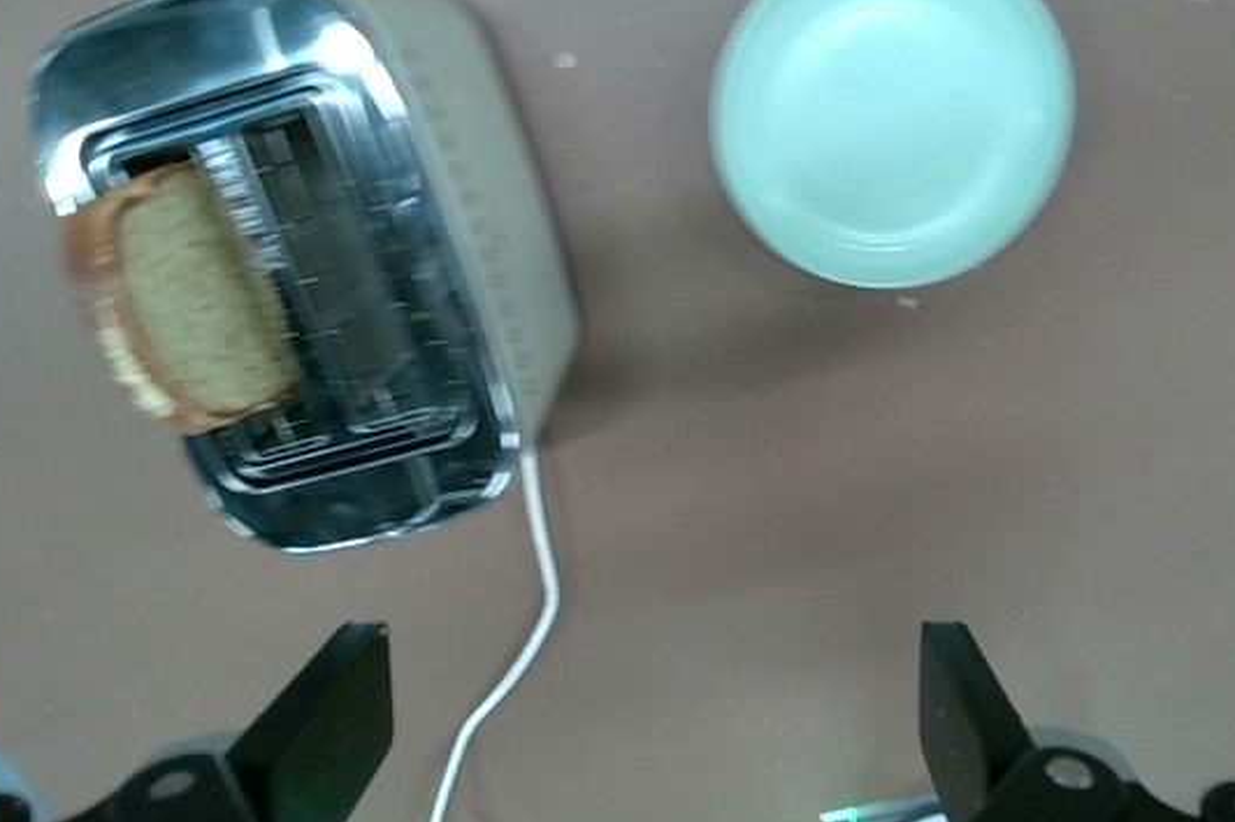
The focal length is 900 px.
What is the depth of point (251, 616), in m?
0.638
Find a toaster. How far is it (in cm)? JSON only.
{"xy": [344, 114], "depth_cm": 35.6}
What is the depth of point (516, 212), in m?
0.468
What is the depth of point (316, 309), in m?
0.385
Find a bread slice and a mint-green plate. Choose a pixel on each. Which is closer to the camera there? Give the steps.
Bread slice: at (189, 326), depth ≈ 35.8 cm
Mint-green plate: at (897, 82), depth ≈ 52.1 cm
Comparison: 35.8 < 52.1
Closer: bread slice
